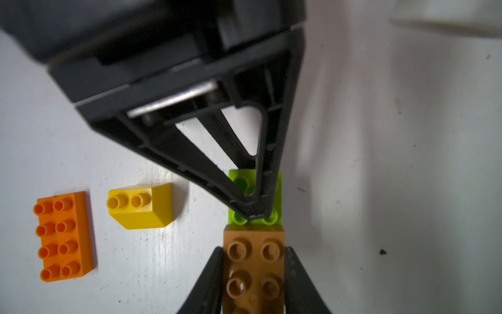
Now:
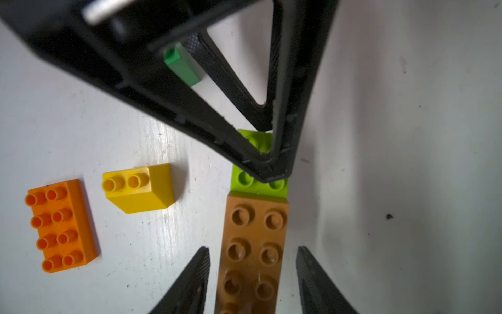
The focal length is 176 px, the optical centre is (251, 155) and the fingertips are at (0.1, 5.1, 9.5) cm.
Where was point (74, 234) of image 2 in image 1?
[74, 245]
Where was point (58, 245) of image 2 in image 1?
[58, 255]
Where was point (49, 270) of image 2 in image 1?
[47, 279]
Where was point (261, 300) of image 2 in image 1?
out of view
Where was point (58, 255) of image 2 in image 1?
[57, 265]
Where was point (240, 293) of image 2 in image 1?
out of view
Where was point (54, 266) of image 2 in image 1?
[52, 276]
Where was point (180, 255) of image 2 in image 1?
[173, 274]
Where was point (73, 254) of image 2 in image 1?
[71, 265]
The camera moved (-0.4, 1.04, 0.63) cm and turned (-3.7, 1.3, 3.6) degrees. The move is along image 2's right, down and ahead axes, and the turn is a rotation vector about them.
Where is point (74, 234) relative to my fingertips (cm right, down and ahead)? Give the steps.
Match in image 1: (74, 245)
Lens distortion: small
With the camera's turn undone = (74, 245) rotated by (3.7, -1.3, -3.6) degrees = (77, 244)
Parallax in y = 244 - 234 = 10 px
Pixels from centre = 244 - 155 = 89 px
Depth = (focal length * move down - pixels from centre * move ahead) / parallax = (176 * 1.04 - 89 * 0.63) / 10 = (183.04 - 56.07) / 10 = 126.97 / 10 = 12.7 cm
Right of the camera ≈ -12.8 cm
Down from the camera ≈ 5.3 cm
From the fingertips = (right, down, depth) - fingertips = (-12.8, 5.3, 12.7) - (0.1, 5.1, 9.5) = (-12.9, 0.2, 3.2) cm
Between the fingers? no
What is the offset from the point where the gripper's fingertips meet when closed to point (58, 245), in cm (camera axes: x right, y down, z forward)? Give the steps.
Match in image 1: (58, 255)
Lens distortion: small
With the camera's turn undone = (58, 255) rotated by (3.7, -1.3, -3.6) degrees = (63, 254)
Parallax in y = 254 - 245 = 9 px, too small to triangulate
Estimated depth ≈ 13.8 cm
Right of the camera ≈ -15.1 cm
Down from the camera ≈ 6.6 cm
From the fingertips = (right, down, depth) - fingertips = (-15.1, 6.6, 13.8) - (0.1, 5.1, 9.5) = (-15.2, 1.5, 4.3) cm
Between the fingers? no
